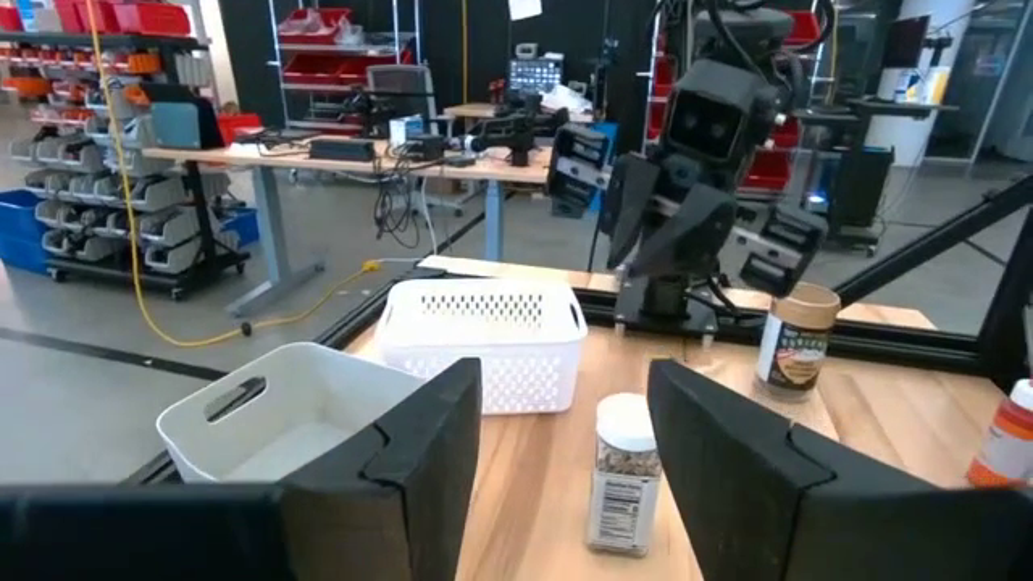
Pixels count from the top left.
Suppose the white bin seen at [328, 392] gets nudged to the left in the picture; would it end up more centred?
no
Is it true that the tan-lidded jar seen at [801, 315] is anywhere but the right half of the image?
no
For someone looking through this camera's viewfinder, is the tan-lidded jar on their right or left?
right
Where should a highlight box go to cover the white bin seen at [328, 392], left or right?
left
